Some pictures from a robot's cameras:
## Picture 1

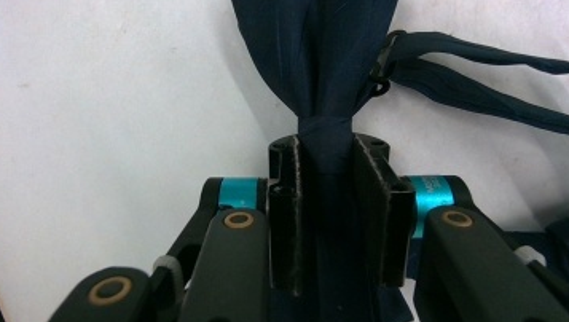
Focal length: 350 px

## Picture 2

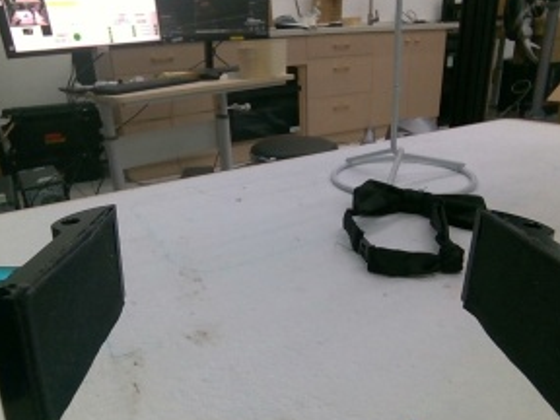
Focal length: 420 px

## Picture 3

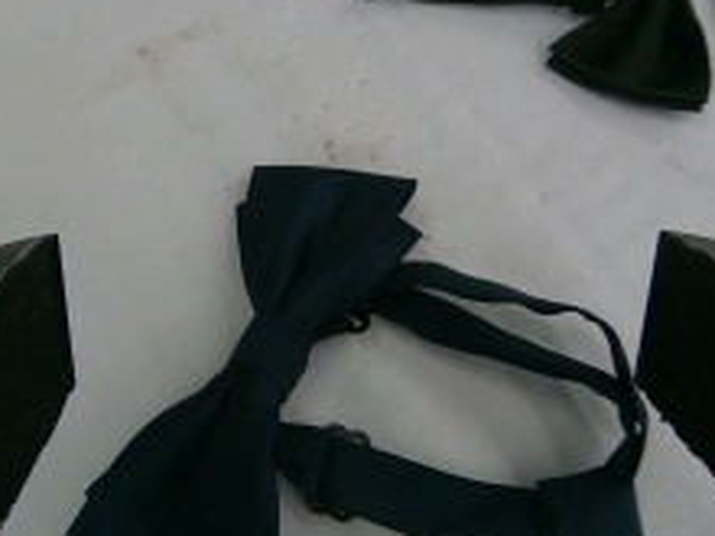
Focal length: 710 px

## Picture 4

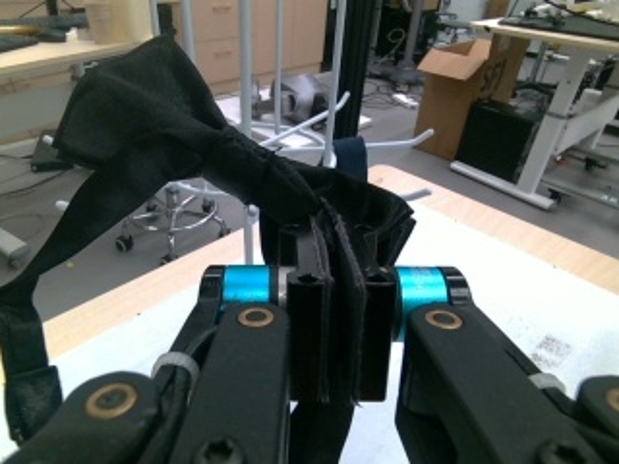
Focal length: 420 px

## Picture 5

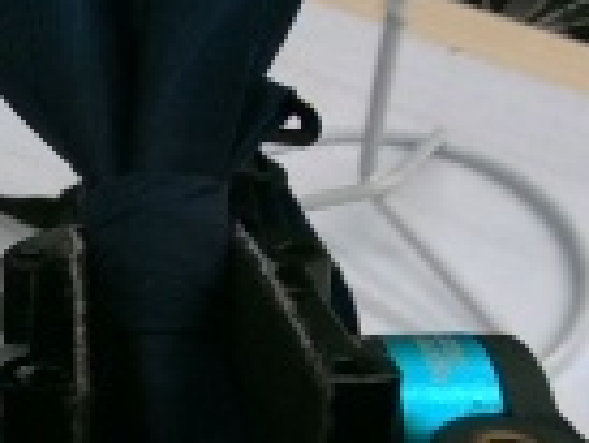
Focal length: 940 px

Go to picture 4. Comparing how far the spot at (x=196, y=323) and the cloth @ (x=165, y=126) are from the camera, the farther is the cloth @ (x=165, y=126).
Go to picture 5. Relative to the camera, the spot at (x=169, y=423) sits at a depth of 94 mm.
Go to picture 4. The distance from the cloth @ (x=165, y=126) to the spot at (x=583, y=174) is 2553 mm.
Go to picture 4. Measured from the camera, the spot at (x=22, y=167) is 1934 mm away.
